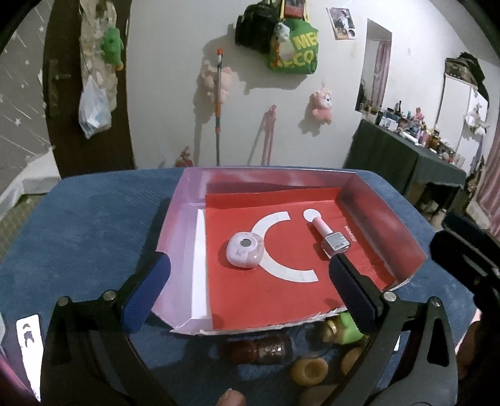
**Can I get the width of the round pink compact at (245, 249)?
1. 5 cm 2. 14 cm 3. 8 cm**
1

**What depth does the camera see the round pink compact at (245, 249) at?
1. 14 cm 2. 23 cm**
2

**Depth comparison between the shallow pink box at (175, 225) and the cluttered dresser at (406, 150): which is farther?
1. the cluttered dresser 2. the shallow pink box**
1

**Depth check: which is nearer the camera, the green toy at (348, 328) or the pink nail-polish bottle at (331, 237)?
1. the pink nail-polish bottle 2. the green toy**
2

